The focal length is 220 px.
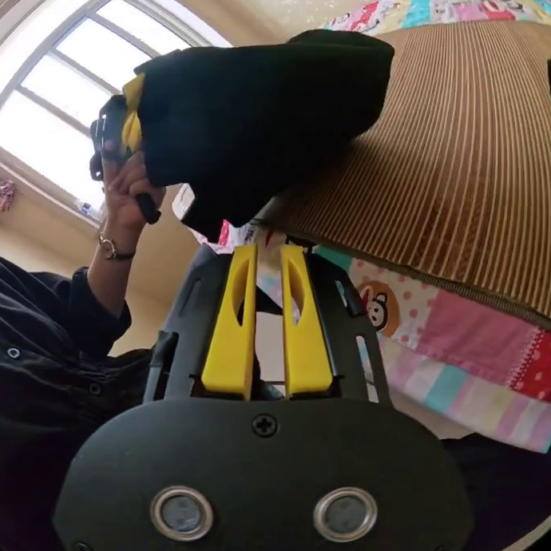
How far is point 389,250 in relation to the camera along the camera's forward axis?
292 millimetres

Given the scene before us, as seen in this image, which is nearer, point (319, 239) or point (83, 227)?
point (319, 239)

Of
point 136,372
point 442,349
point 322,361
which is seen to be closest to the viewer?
point 322,361

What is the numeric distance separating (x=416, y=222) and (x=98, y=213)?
207.8 cm

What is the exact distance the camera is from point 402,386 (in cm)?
25.0

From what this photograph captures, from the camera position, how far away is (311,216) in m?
0.406

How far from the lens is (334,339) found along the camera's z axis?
75 mm

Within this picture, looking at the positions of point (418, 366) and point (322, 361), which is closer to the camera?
point (322, 361)

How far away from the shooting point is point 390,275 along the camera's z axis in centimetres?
27.9

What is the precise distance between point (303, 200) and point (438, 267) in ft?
0.937

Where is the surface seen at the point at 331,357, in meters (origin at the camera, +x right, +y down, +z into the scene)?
(0.019, 0.027, 0.070)

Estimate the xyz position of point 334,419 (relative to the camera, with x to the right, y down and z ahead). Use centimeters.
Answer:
(1.5, 3.6, 4.9)

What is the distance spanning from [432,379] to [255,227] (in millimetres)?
452

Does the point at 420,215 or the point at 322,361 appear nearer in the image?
the point at 322,361

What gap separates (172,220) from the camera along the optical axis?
1766 mm

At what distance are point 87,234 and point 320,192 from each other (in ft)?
6.196

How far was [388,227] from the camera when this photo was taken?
0.993 ft

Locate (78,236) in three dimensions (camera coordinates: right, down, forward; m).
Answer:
(-1.590, -0.274, 1.344)

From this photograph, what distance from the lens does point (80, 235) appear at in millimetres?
1349

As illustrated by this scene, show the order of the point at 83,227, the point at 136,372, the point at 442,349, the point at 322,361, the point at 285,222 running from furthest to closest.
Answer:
the point at 83,227 → the point at 285,222 → the point at 136,372 → the point at 442,349 → the point at 322,361

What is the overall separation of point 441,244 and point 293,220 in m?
0.271

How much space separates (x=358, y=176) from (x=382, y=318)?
249 mm

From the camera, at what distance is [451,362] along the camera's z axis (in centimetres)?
20.9
